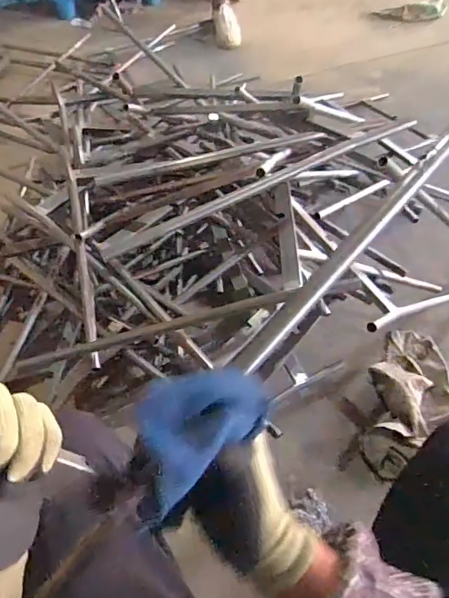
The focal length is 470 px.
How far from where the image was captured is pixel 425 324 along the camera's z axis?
1.228 m

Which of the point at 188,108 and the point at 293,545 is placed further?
the point at 188,108

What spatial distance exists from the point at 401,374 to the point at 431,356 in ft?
0.367

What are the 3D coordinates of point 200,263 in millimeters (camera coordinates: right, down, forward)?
(-67, -99, 1288)

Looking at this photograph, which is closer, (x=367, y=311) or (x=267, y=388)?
(x=267, y=388)

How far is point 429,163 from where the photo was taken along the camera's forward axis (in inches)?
16.30

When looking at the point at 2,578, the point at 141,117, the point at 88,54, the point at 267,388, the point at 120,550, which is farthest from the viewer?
the point at 88,54

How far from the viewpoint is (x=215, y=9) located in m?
2.173

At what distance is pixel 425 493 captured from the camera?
631 mm

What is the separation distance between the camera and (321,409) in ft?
3.266

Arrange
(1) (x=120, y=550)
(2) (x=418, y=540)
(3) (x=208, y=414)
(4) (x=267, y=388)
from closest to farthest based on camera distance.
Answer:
(3) (x=208, y=414)
(1) (x=120, y=550)
(2) (x=418, y=540)
(4) (x=267, y=388)

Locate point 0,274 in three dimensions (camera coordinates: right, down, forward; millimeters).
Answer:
(-584, -64, 1214)

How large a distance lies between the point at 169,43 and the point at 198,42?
14.1 cm

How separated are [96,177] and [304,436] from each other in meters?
0.762

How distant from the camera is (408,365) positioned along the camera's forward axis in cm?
107.5

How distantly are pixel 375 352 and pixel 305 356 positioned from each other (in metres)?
0.172

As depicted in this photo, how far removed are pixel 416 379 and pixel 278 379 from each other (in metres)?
0.309

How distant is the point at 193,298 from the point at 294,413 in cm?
39.6

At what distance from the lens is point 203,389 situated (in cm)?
35.0

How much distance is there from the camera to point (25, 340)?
3.409 feet

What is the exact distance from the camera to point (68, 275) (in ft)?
3.558

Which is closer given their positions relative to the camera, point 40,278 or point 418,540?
point 418,540

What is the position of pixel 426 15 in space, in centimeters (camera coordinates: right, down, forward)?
(101.5, -142.6, 234.4)
